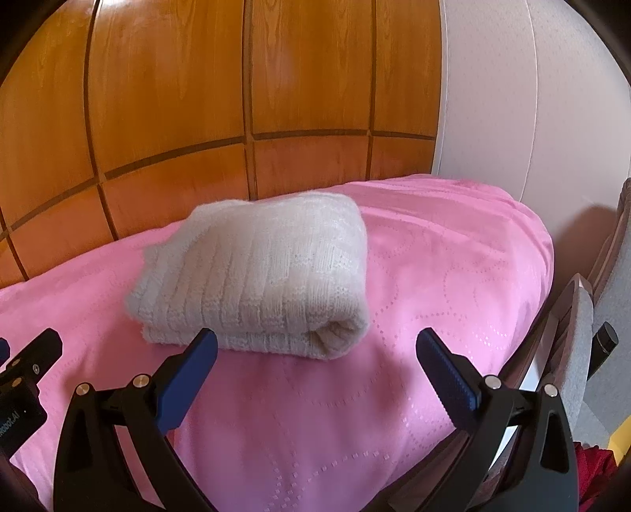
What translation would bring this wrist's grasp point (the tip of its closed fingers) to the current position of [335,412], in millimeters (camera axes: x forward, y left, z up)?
(46, -17, -87)

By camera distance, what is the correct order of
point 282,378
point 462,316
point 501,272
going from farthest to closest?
1. point 501,272
2. point 462,316
3. point 282,378

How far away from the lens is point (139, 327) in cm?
23.3

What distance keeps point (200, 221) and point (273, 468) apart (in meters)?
0.27

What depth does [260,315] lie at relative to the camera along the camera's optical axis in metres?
0.18

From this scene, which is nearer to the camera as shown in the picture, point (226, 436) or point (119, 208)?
point (226, 436)

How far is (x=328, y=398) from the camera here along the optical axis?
18.6 centimetres

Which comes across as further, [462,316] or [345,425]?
[462,316]

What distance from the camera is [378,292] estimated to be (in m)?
0.29

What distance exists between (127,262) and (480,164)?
3.415 ft

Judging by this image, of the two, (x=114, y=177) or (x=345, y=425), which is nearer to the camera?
(x=345, y=425)

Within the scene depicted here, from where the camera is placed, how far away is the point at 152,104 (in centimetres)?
34.5

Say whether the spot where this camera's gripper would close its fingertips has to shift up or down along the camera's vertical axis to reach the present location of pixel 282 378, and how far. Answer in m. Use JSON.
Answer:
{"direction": "down", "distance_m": 0.065}

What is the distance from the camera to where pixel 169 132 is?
0.40 meters

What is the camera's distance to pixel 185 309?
0.587 ft

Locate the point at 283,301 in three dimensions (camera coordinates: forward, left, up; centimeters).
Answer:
(17.8, 2.3, -2.7)

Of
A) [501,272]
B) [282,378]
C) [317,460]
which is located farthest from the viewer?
[501,272]

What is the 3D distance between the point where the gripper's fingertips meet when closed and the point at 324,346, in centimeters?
7.9

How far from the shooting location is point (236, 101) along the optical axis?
0.43 metres

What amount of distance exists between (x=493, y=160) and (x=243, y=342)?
894mm

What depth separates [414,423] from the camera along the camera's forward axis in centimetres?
16.4

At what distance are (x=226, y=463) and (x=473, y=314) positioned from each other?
0.32 meters

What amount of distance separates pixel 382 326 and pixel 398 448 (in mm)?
128

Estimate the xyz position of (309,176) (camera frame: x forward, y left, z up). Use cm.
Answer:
(64.0, 1.4, 24.7)

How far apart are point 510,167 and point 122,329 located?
103.4 cm

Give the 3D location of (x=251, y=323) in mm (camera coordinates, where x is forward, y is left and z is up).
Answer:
(177, 48, -45)

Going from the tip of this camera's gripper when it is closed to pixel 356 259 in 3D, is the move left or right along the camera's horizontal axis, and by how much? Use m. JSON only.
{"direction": "right", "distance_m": 0.037}
